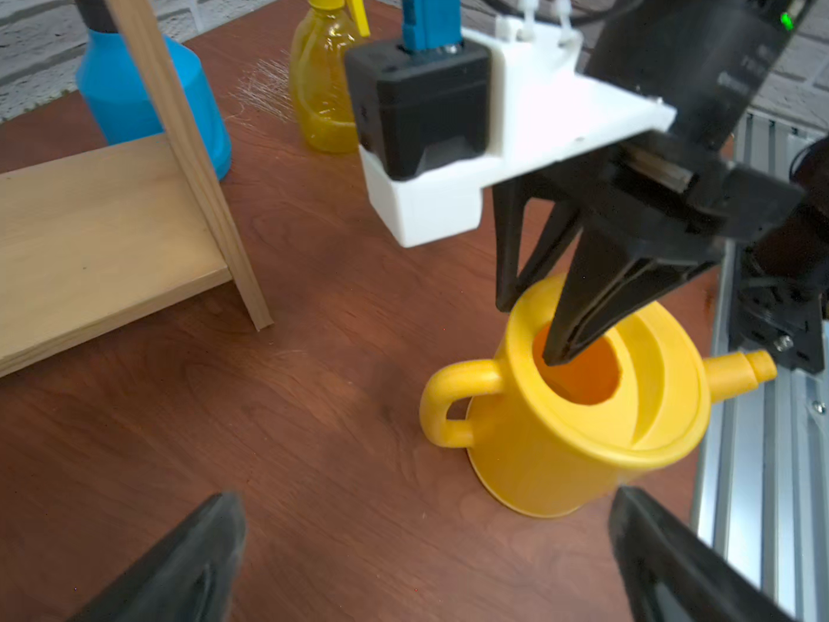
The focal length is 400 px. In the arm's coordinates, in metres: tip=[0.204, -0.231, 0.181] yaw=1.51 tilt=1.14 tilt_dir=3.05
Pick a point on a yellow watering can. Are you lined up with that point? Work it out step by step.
Yellow watering can: pixel (562, 432)
Going straight down, the gripper lands at: (408, 569)
Error right in the picture: about 0.061 m
Error up in the picture: about 0.038 m
Picture right, in the arm's axes = (cos(yaw), sin(yaw)) = (cos(1.51), sin(1.51)) = (0.061, 0.998)
Picture up, in the arm's axes = (-sin(yaw), cos(yaw)) = (-0.998, 0.061)
Move = error right * picture right + error up * picture up = 0.061 * (0.061, 0.998) + 0.038 * (-0.998, 0.061) = (-0.034, 0.063) m
Target = tip + move = (0.204, -0.231) + (-0.034, 0.063) = (0.170, -0.168) m
Length of the move = sqrt((-0.034)^2 + 0.063^2) = 0.072 m
Lined up (within 0.02 m)? 0.072 >= 0.02, so no
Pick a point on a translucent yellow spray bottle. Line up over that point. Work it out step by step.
Translucent yellow spray bottle: pixel (327, 35)
Going straight down, the gripper lands at: (408, 569)
Error right in the picture: about -0.088 m
Error up in the picture: about 0.354 m
Picture right, in the arm's axes = (cos(yaw), sin(yaw)) = (cos(1.51), sin(1.51)) = (0.061, 0.998)
Picture up, in the arm's axes = (-sin(yaw), cos(yaw)) = (-0.998, 0.061)
Move = error right * picture right + error up * picture up = -0.088 * (0.061, 0.998) + 0.354 * (-0.998, 0.061) = (-0.359, -0.066) m
Target = tip + move = (0.204, -0.231) + (-0.359, -0.066) = (-0.155, -0.297) m
Length of the move = sqrt((-0.359)^2 + (-0.066)^2) = 0.365 m
Lined up to begin with (within 0.02 m)? 0.365 >= 0.02, so no
